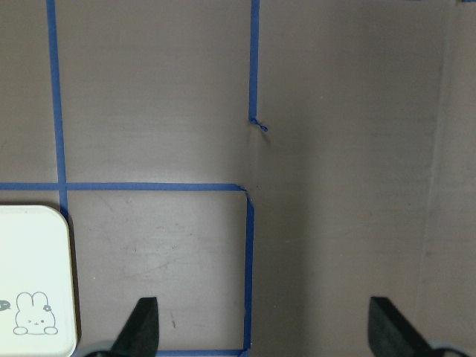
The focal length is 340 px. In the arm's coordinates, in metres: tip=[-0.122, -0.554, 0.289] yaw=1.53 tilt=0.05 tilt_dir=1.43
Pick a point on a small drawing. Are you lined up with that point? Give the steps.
Small drawing: at (35, 317)
Spot straight below the gripper: (240, 197)
Offset right in the picture ~ -0.281 m
Offset up in the picture ~ -0.159 m
Picture right, in the arm's axes = (cos(yaw), sin(yaw)) = (cos(1.53), sin(1.53)) = (0.041, 0.999)
Picture up, in the arm's axes = (-sin(yaw), cos(yaw)) = (-0.999, 0.041)
Move = offset right * picture right + offset up * picture up = -0.281 * (0.041, 0.999) + (-0.159) * (-0.999, 0.041) = (0.147, -0.287) m
Target = tip + move = (-0.122, -0.554) + (0.147, -0.287) = (0.025, -0.841) m
Length of the move = sqrt(0.147**2 + (-0.287)**2) = 0.322 m
Lined up (within 0.02 m)? 0.322 >= 0.02, so no
